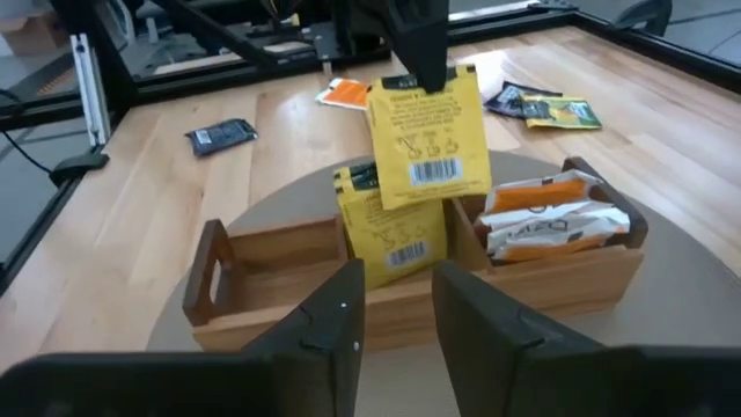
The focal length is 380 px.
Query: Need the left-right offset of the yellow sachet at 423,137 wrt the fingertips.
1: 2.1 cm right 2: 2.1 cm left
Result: 1: 2.1 cm right
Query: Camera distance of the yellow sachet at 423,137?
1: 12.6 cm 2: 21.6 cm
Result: 2: 21.6 cm
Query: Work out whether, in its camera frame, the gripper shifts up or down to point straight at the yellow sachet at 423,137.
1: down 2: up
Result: 2: up
